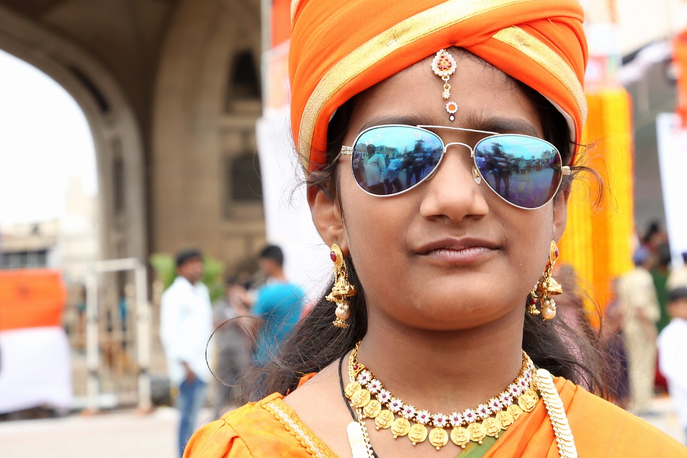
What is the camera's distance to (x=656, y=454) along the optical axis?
4.54 feet

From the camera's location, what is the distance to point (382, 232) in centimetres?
128

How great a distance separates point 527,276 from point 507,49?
10.1 inches

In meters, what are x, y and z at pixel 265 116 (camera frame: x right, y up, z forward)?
(-0.65, 0.94, 9.75)

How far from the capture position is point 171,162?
2162 centimetres

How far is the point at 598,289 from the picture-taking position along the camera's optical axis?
8.97 metres

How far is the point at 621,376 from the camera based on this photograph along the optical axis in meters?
2.27

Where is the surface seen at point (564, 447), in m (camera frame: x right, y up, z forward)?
(0.26, -0.25, 1.35)

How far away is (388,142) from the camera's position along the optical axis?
1.26m

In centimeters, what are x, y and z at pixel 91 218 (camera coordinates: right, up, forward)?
(-794, 33, 3714)

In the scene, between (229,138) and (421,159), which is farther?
(229,138)

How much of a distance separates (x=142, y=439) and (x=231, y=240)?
38.5ft

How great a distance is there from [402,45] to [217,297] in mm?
12383

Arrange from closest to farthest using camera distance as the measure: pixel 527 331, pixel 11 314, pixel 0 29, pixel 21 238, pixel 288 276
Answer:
pixel 527 331, pixel 288 276, pixel 11 314, pixel 0 29, pixel 21 238

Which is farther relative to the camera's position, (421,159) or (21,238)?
(21,238)

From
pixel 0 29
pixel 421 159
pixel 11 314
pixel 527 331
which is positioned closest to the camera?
pixel 421 159

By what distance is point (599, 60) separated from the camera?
948 cm

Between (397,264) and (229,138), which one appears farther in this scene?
(229,138)

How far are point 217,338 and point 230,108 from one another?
1524cm

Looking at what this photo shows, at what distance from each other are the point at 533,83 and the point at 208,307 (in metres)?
6.31

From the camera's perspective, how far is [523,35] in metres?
1.29

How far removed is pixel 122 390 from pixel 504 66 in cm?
1277

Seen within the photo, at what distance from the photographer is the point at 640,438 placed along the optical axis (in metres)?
1.40
